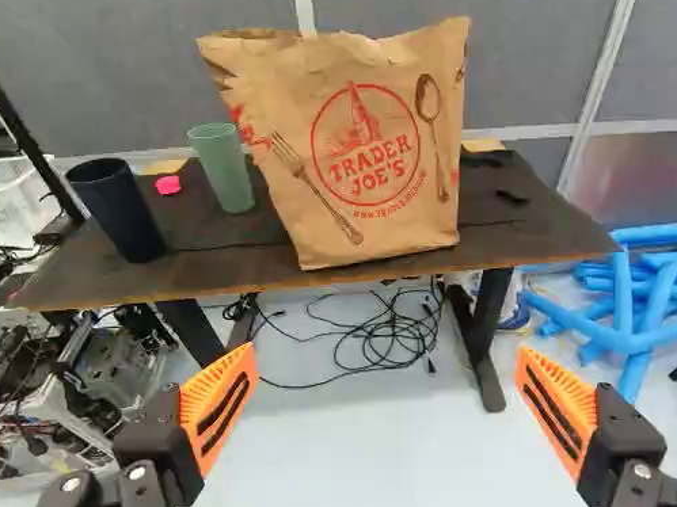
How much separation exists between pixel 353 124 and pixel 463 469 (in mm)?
914

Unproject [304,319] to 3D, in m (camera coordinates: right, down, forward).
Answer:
(-0.138, 0.274, 1.356)

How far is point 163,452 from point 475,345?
1099 mm

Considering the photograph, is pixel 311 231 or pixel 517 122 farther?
pixel 517 122

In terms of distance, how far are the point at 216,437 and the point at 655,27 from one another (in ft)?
4.771

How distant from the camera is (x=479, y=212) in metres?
0.693

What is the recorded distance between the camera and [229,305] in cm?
143.9

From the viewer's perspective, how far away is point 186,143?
1.129 m

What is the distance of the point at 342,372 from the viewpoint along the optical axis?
3.699 ft

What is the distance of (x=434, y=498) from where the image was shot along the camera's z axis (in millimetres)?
770

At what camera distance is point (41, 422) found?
0.754m

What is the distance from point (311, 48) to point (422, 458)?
0.984 meters

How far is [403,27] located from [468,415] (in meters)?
1.143

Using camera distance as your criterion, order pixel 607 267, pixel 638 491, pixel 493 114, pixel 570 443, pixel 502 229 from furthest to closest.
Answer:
1. pixel 607 267
2. pixel 493 114
3. pixel 502 229
4. pixel 570 443
5. pixel 638 491

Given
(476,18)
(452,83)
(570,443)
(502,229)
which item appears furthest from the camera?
(476,18)

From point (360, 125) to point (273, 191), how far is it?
0.170 metres

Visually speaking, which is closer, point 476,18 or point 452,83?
point 452,83

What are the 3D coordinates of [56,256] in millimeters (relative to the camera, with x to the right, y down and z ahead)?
(-539, 10, 701)

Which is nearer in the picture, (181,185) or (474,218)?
(474,218)

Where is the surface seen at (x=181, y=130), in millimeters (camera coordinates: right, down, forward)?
(-479, -375, 1122)

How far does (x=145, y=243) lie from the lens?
643 millimetres

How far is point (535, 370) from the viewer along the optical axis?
0.142m

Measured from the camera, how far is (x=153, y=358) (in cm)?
114.3
